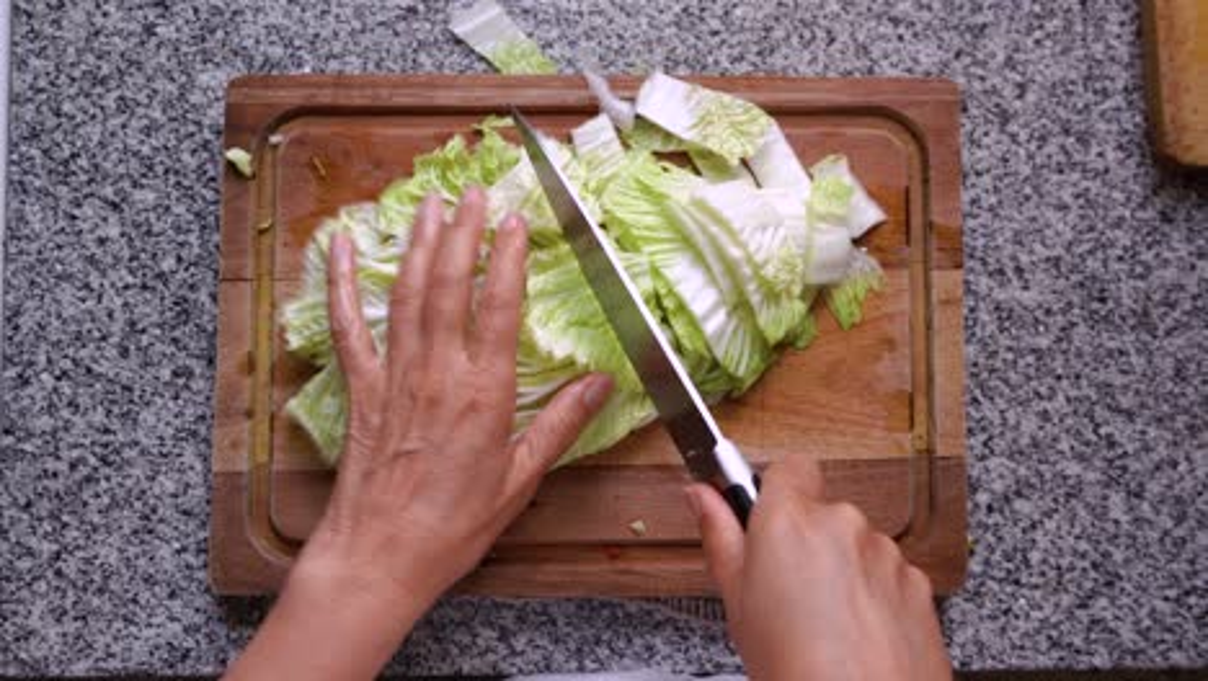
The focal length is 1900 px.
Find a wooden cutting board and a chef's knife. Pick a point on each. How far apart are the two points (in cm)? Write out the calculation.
Wooden cutting board: pixel (644, 478), depth: about 89.9 cm
Chef's knife: pixel (646, 341), depth: about 85.7 cm
Offset in the image plane: about 6.5 cm
Depth offset = 89.9 - 85.7 = 4.2 cm
Straight-line distance = sqrt(offset in the image plane^2 + depth offset^2) = sqrt(6.5^2 + 4.2^2) = 7.7 cm
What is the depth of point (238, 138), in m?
0.909
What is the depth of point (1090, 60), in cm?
96.1
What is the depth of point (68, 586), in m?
0.928
